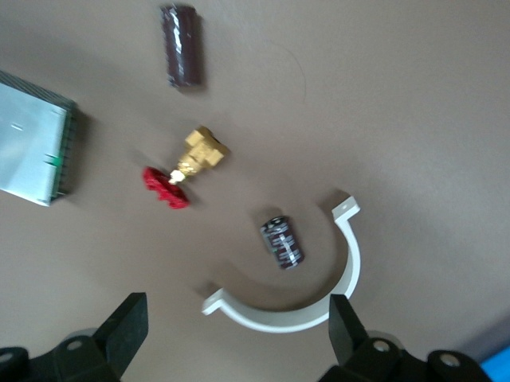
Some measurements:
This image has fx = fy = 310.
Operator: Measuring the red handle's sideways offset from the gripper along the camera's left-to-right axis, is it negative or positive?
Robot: Negative.
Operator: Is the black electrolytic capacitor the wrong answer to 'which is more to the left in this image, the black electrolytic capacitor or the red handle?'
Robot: Yes.
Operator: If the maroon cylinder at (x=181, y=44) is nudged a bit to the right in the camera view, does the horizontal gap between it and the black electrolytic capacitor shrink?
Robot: Yes.
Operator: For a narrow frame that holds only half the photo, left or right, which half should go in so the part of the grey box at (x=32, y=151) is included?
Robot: Left.
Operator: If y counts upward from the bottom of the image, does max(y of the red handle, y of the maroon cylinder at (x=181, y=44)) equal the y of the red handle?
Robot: No.
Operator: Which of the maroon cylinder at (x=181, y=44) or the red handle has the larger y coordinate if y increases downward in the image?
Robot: The red handle.
